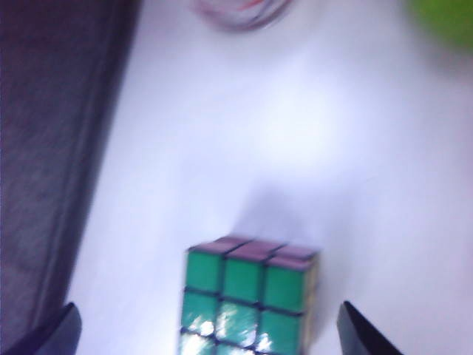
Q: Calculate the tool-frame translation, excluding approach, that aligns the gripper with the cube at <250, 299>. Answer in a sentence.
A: Shift 13mm right and 46mm down.
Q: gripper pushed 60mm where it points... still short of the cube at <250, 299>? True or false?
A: false
